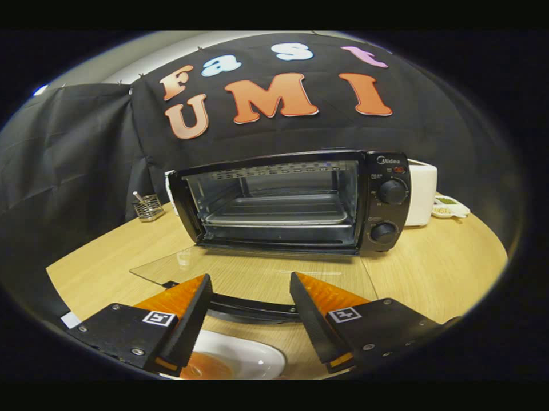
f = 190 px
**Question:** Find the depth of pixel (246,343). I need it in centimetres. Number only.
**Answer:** 14.5

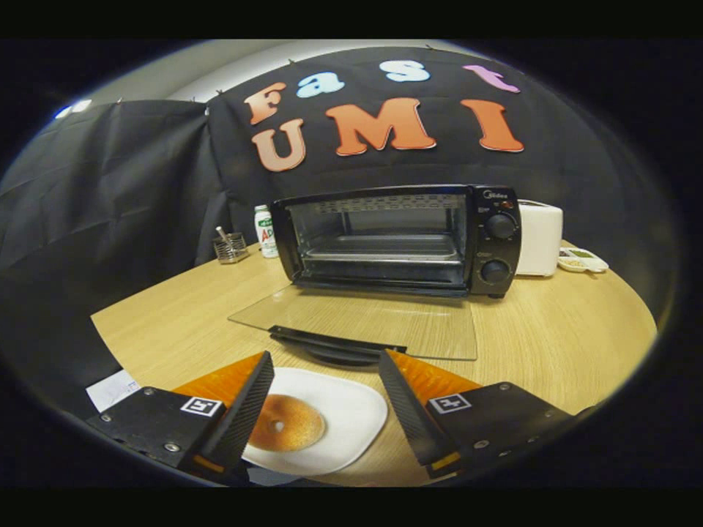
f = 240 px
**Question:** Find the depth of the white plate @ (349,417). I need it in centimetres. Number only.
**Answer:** 15.8

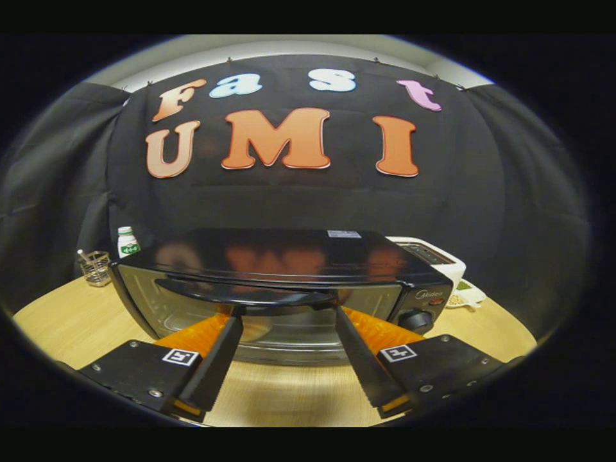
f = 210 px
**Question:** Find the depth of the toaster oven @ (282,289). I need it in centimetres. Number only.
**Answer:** 15.3

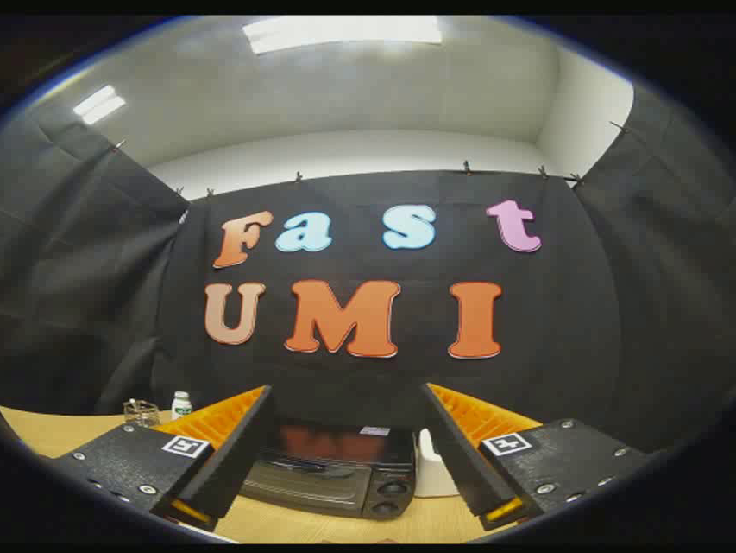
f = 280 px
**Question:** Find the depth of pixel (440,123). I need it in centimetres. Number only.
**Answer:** 187.7

